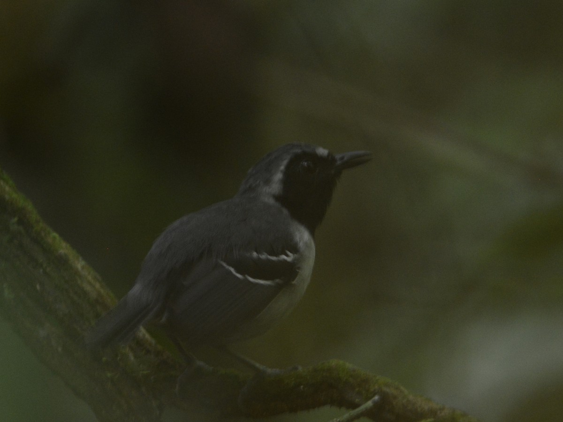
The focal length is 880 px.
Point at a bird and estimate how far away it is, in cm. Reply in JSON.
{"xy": [234, 258], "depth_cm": 28.7}
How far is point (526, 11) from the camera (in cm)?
31.2
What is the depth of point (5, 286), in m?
0.275
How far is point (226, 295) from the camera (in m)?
0.278
